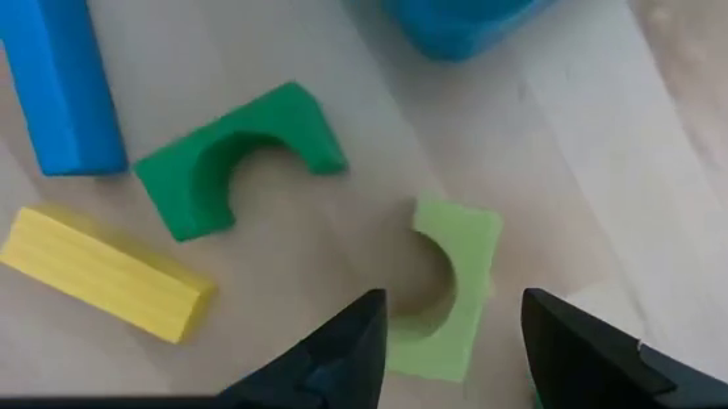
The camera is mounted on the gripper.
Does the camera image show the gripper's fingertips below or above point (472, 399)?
The gripper's fingertips appear above point (472, 399) in the camera image.
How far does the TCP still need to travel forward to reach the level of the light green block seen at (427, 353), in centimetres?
Still 2.9 cm.
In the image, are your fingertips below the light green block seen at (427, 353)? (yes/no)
No.
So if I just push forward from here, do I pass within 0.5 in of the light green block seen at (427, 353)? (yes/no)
No
